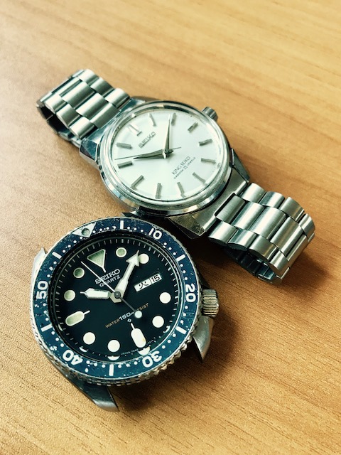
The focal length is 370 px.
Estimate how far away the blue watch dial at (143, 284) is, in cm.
8.8
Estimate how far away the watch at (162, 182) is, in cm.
10.5
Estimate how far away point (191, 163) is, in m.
0.095
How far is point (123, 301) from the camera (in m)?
0.086
